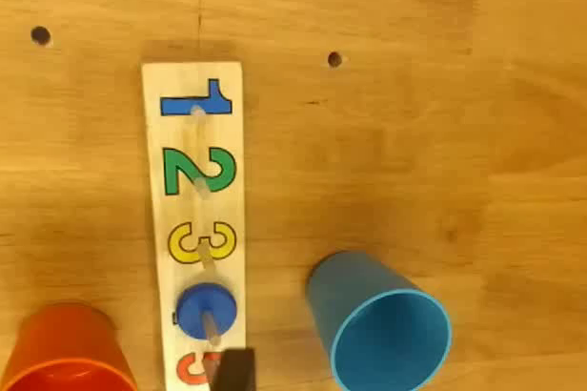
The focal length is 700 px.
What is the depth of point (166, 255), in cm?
42.2
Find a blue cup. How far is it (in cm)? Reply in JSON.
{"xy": [390, 344], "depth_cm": 46.2}
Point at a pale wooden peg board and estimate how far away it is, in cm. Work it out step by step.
Location: (198, 150)
Endpoints: (153, 230), (244, 229)
Apparent size = sqrt((244 - 153)**2 + (230 - 229)**2) = 91 px
True size ~ 5.5 cm
Depth = focal length * true size / apparent size = 700 * 5.5 / 91 = 42.3 cm
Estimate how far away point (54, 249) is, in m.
0.409
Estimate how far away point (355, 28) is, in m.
0.405
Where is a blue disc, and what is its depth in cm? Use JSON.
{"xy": [203, 301], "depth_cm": 43.3}
